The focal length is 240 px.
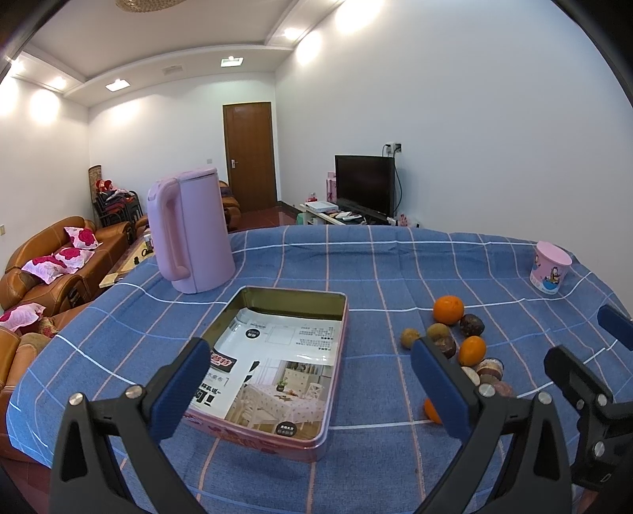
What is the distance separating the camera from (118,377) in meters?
0.218

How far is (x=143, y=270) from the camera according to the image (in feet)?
1.447

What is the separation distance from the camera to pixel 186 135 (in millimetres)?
3258

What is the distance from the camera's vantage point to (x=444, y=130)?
44.70 inches

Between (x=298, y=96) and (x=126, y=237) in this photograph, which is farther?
(x=298, y=96)

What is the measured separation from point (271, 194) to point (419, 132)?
3.406 meters

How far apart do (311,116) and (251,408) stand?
320.7 cm

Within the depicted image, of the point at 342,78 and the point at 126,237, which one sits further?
the point at 126,237

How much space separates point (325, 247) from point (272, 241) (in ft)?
0.373

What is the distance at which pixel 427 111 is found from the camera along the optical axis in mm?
1187

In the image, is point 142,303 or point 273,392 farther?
point 142,303

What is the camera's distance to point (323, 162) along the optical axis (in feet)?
8.731

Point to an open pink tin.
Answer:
[343, 316]

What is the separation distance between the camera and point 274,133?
3909 mm

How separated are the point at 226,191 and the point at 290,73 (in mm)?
2142

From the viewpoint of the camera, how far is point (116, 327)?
28.8cm

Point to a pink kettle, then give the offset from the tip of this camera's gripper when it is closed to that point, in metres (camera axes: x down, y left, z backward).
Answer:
[190, 233], offset (-0.096, 0.200, -0.238)

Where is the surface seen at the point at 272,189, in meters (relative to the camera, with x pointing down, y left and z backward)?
(-1.524, 0.698, -4.330)

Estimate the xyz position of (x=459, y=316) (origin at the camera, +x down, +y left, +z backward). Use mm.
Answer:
(64, -209, -285)
